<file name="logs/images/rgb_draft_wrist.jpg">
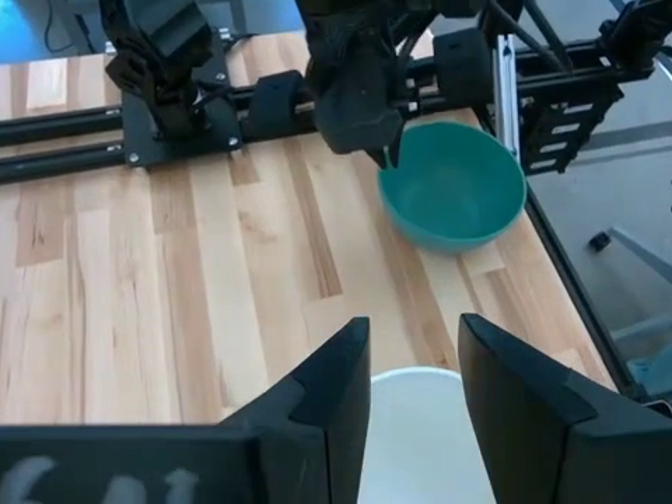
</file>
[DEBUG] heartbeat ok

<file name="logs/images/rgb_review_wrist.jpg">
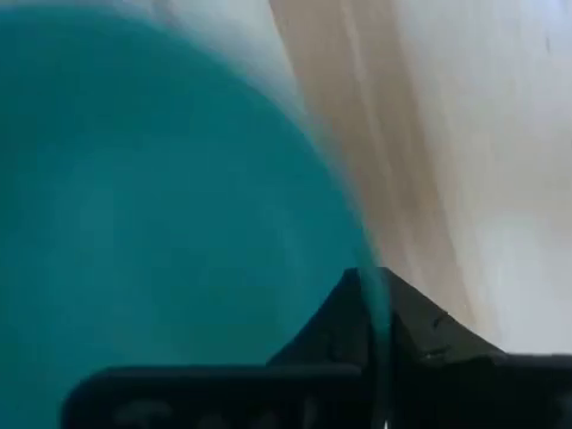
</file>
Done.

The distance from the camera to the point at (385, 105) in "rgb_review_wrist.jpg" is 12.2 centimetres.
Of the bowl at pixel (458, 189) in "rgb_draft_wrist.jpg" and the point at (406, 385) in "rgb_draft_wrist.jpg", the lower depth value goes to the point at (406, 385) in "rgb_draft_wrist.jpg".
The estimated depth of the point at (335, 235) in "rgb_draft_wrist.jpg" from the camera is 49.6 centimetres.
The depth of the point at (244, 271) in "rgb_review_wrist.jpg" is 13.9 centimetres.
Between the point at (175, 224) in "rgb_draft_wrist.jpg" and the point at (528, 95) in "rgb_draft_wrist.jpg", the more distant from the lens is the point at (528, 95) in "rgb_draft_wrist.jpg".
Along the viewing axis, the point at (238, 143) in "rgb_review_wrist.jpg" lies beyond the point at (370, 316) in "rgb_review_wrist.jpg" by 4.8 centimetres.
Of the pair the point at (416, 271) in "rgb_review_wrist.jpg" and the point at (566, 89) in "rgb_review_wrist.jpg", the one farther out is the point at (416, 271) in "rgb_review_wrist.jpg".
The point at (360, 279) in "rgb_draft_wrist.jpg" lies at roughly 47.2 centimetres from the camera.
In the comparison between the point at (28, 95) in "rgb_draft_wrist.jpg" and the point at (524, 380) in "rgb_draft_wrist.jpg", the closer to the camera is the point at (524, 380) in "rgb_draft_wrist.jpg".
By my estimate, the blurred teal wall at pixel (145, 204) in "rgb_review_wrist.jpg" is 14.4 centimetres from the camera.
